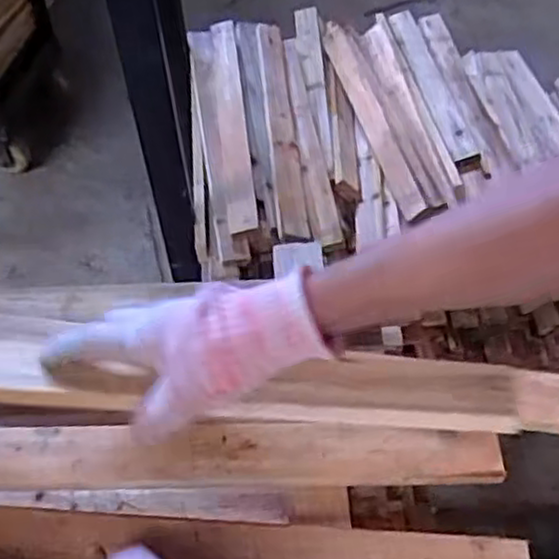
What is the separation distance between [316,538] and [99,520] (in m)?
0.14

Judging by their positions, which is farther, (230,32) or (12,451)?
(230,32)

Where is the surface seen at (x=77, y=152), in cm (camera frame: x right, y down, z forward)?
(-49.6, -31.1, 177.4)

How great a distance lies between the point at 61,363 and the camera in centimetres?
45.3

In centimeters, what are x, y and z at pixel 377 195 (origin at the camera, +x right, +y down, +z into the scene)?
(14.3, -12.3, 106.7)

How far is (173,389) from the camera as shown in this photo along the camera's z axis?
415 mm

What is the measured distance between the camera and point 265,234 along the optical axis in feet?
3.37

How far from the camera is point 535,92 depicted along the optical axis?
1320 mm

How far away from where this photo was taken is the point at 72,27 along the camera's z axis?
5.729ft

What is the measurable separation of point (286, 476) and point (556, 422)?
0.612ft

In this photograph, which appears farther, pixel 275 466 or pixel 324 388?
pixel 275 466

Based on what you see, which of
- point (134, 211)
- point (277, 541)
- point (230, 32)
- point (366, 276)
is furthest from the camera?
point (134, 211)

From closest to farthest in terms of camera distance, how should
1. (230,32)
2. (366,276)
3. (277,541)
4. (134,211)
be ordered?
1. (366,276)
2. (277,541)
3. (230,32)
4. (134,211)

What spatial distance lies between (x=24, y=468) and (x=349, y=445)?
0.22 meters

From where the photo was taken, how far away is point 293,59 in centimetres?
122.2

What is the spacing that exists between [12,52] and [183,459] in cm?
141.5

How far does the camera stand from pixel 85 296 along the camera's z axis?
0.63 metres

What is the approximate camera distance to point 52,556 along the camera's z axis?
45.9cm

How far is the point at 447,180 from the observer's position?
105.0 cm

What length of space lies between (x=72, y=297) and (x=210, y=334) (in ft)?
0.86

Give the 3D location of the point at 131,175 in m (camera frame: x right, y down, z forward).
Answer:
(-0.359, -0.251, 1.753)

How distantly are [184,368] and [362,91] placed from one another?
2.836 feet

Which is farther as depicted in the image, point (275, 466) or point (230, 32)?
point (230, 32)
